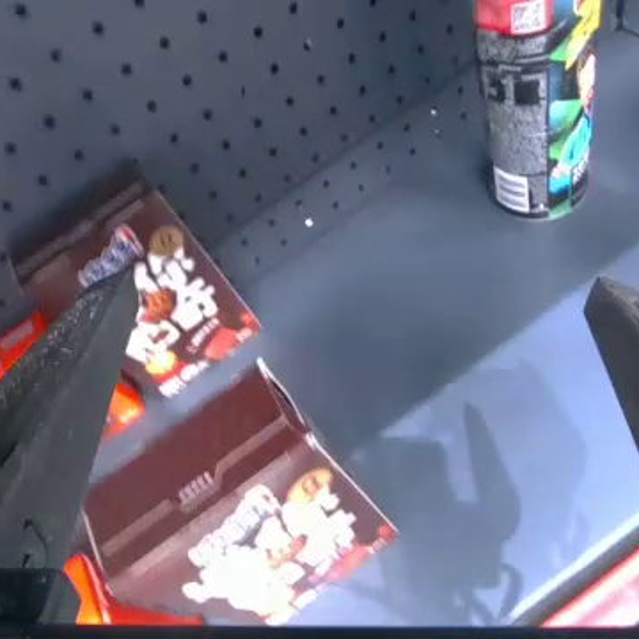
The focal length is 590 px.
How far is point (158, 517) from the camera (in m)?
0.211
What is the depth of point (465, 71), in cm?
43.2
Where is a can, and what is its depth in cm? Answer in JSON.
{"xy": [535, 32], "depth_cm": 29.1}
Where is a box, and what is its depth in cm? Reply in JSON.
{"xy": [235, 522], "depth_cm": 22.0}
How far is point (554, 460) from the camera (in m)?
0.327
